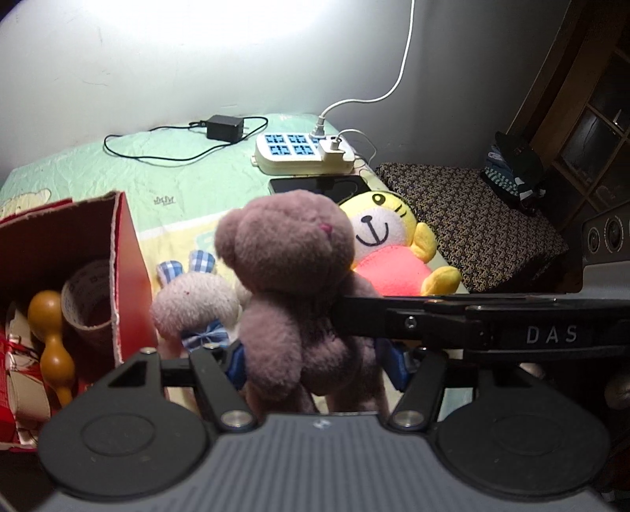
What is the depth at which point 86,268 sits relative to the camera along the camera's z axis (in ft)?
0.72

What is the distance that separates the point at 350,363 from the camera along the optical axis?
140mm

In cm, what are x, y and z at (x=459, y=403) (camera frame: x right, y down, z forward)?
(15.6, 16.3, 28.5)

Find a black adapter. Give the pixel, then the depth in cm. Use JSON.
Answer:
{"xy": [225, 128], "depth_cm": 48.6}

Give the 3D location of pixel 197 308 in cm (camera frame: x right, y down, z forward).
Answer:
(-10.4, 3.8, 22.3)

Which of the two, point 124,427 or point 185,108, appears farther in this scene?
point 185,108

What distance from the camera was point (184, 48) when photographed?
1.302 feet

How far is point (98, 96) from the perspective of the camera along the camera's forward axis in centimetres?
37.0

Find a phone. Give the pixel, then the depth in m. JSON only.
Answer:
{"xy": [319, 185], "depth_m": 0.466}

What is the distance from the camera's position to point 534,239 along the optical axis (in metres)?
0.83

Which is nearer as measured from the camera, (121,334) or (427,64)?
(121,334)

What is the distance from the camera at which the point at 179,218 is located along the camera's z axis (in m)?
0.36

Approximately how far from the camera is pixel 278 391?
0.12 meters

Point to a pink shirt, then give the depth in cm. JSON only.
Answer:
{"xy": [390, 252], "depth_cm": 30.6}

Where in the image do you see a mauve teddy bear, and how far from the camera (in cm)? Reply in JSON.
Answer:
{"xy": [291, 284], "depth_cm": 13.9}

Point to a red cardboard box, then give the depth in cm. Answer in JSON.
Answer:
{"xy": [126, 272], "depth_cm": 18.1}

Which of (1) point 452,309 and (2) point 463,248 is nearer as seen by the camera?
(1) point 452,309

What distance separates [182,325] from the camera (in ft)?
0.72

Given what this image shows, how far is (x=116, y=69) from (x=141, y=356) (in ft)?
1.89

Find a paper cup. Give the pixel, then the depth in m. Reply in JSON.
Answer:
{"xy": [85, 299], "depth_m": 0.231}

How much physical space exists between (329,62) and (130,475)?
0.72 meters

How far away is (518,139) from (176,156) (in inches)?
44.65

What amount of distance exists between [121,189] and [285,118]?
0.38m
